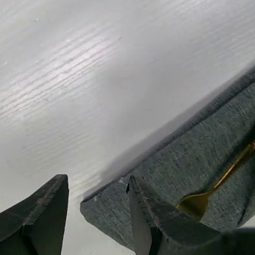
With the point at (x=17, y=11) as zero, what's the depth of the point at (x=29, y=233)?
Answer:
-11.6 centimetres.
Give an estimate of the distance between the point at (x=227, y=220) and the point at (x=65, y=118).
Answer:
I get 14.1 centimetres.
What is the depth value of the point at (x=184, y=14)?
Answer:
Roughly 19.0 centimetres from the viewpoint.
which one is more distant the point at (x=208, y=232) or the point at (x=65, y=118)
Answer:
It would be the point at (x=65, y=118).
